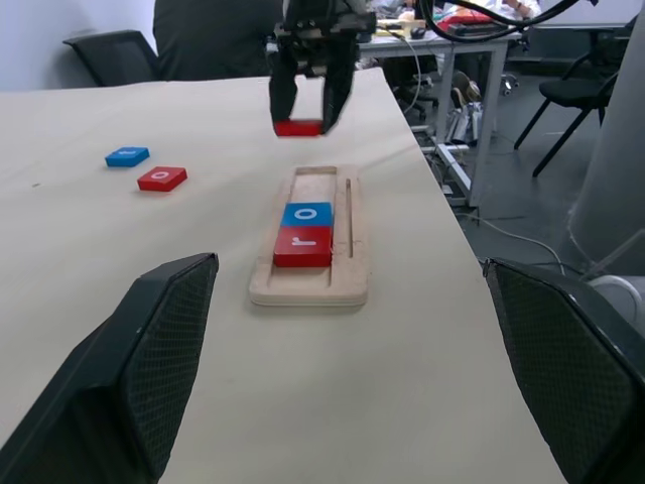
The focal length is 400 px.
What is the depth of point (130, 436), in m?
0.06
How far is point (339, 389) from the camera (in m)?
0.15
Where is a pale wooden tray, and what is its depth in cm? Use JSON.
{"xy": [339, 284], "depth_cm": 19.3}
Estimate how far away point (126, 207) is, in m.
0.29
